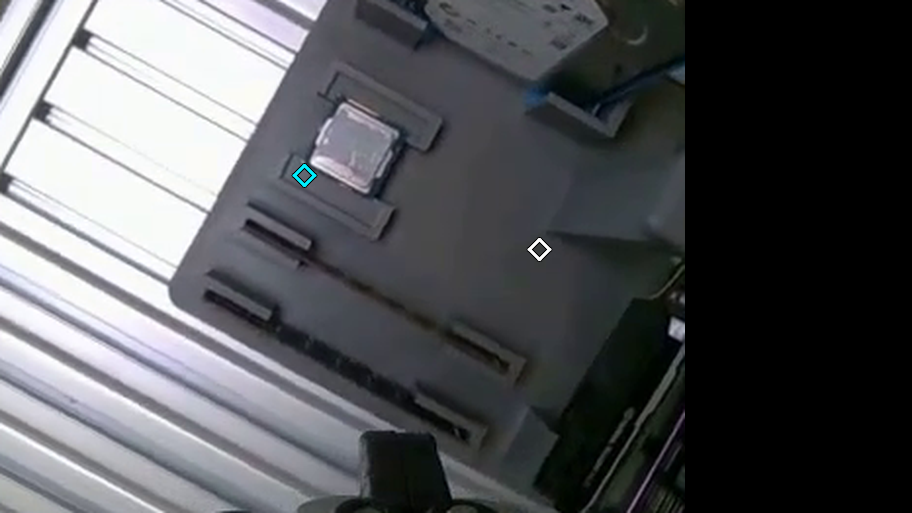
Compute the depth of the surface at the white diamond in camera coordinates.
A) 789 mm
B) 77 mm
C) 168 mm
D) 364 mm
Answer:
D
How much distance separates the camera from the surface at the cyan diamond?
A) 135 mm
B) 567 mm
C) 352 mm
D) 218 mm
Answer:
C
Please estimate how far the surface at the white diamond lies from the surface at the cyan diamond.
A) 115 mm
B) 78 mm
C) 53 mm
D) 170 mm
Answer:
A
